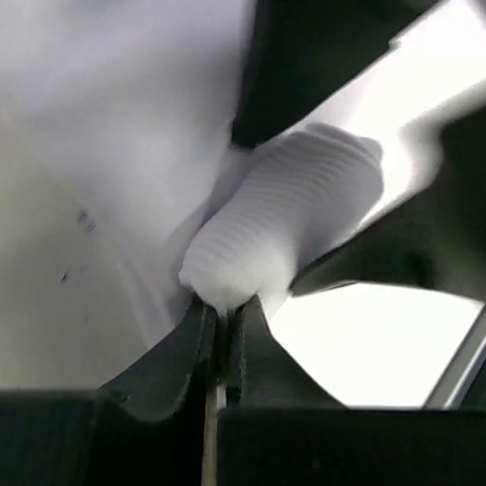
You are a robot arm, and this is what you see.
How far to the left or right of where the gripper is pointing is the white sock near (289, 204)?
1.6 centimetres right

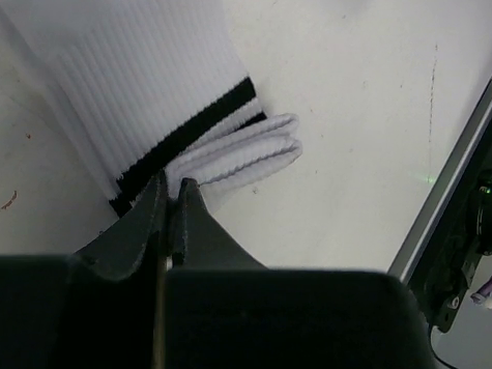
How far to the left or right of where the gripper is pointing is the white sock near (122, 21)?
1.9 centimetres left

